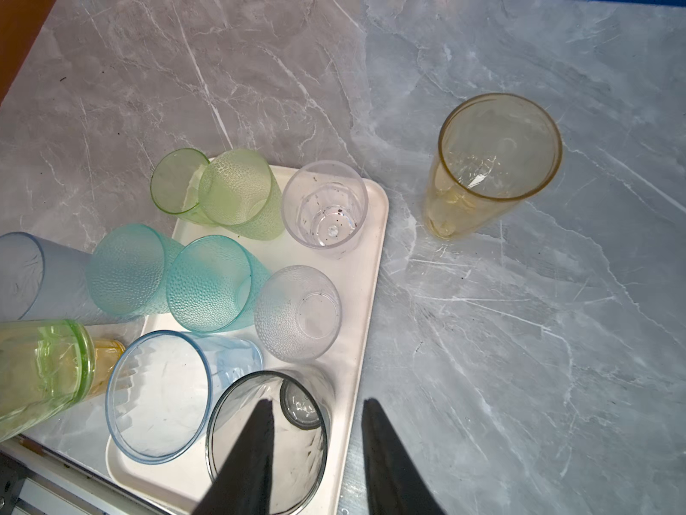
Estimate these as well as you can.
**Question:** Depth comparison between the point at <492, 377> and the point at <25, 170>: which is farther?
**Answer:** the point at <25, 170>

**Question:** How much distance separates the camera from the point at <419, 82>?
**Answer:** approx. 15.5 inches

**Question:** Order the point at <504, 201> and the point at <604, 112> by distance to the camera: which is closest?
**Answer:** the point at <504, 201>

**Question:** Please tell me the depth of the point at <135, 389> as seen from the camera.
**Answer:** approx. 8.5 inches

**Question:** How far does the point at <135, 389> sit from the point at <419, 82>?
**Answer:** approx. 17.7 inches

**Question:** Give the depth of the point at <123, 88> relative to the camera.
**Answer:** approx. 17.3 inches

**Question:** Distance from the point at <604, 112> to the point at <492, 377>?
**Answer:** approx. 12.8 inches

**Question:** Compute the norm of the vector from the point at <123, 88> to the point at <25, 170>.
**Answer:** approx. 7.8 inches

